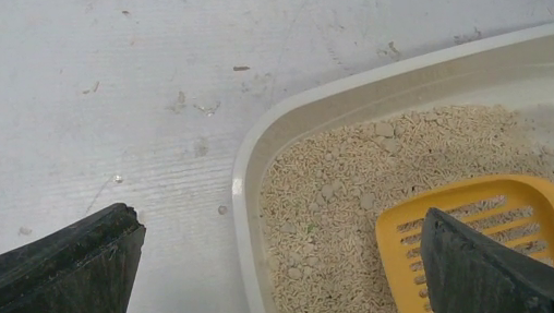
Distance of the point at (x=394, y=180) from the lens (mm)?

356

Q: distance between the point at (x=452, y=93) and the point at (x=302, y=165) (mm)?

137

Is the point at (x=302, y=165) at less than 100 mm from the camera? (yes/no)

No.

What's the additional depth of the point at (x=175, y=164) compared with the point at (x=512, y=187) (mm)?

81

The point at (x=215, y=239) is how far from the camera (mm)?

345

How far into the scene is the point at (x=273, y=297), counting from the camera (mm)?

327

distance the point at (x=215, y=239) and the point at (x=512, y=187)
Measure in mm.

201

